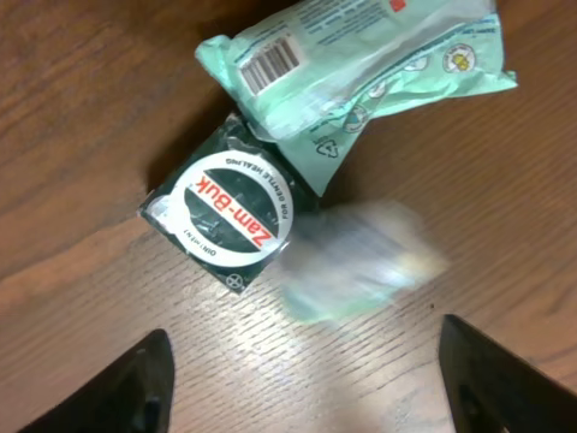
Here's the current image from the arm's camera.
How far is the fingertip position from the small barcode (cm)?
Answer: approximately 11.2 centimeters
